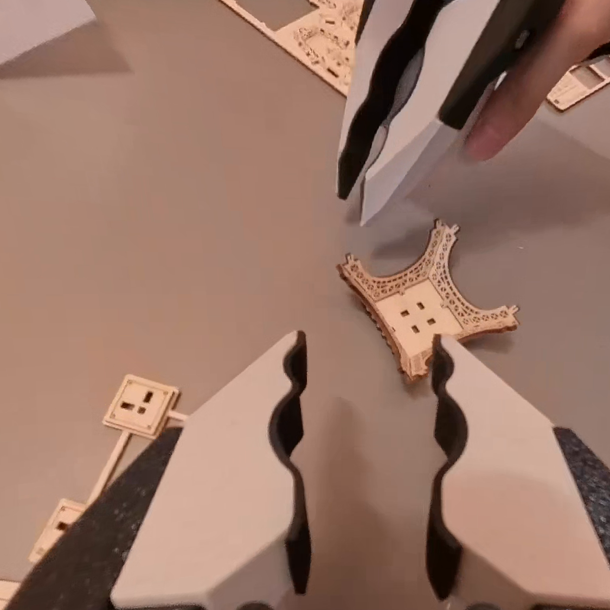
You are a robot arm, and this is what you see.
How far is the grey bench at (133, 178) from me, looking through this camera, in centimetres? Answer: From the lens, the grey bench at (133, 178) is about 28.0 cm away.
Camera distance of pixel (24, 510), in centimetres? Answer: The depth of pixel (24, 510) is 18.9 cm.
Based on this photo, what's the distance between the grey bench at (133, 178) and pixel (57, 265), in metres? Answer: The Euclidean distance from the grey bench at (133, 178) to pixel (57, 265) measures 0.066 m.
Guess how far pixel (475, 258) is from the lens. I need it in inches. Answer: The z-distance from the camera to pixel (475, 258) is 10.3 in.
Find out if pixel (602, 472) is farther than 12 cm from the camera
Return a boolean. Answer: False
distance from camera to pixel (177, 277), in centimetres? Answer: Pixel (177, 277) is at a depth of 24.8 cm.
